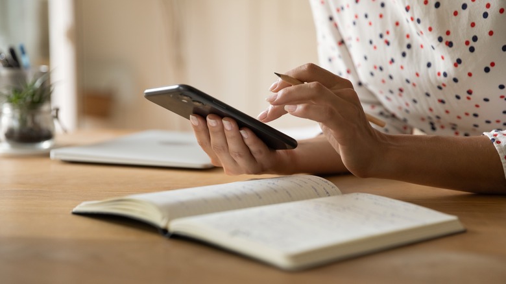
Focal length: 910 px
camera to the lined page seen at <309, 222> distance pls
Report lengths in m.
0.672
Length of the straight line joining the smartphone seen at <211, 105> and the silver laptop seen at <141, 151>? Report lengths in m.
0.268
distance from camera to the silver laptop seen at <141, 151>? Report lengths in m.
1.070
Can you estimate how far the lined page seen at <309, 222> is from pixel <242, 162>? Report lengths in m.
0.228
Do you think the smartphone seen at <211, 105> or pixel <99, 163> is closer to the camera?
smartphone seen at <211, 105>
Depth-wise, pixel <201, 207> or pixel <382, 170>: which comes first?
pixel <201, 207>
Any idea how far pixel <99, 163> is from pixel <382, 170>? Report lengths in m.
0.366
